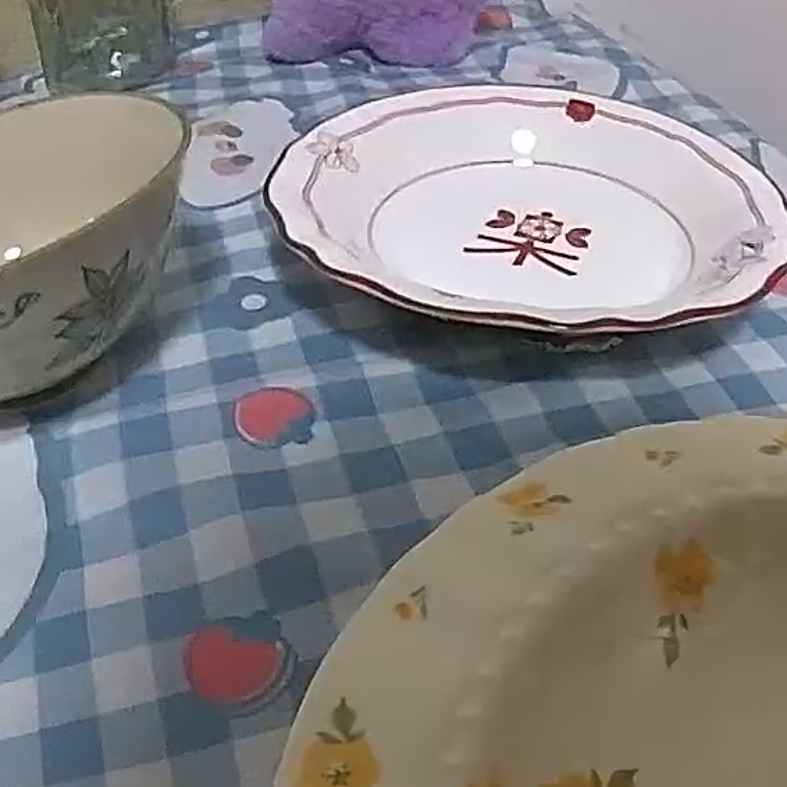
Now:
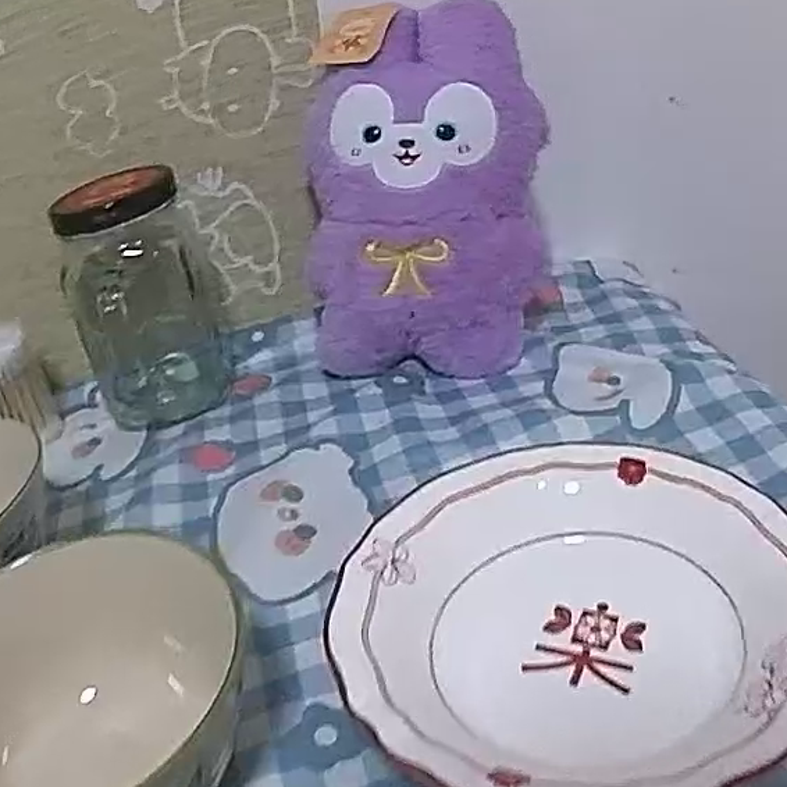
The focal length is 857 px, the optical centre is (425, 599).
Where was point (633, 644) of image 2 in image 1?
[578, 242]
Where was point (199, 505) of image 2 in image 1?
hidden
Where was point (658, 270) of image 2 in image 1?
[607, 22]
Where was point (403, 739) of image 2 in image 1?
[342, 258]
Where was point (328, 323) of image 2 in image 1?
[279, 9]
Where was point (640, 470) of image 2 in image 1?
[588, 110]
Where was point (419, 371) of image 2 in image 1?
[365, 58]
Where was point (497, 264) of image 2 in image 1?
out of view
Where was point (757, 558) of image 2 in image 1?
[705, 184]
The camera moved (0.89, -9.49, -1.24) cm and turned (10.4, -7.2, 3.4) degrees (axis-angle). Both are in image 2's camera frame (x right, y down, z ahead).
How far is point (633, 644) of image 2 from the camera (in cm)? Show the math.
Match in image 1: (578, 242)
Lens distortion: too large to triangulate
Estimated depth ≈ 30.4 cm
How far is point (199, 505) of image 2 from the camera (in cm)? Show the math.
Match in image 1: hidden, so can't triangulate
Estimated depth ≈ 41.0 cm
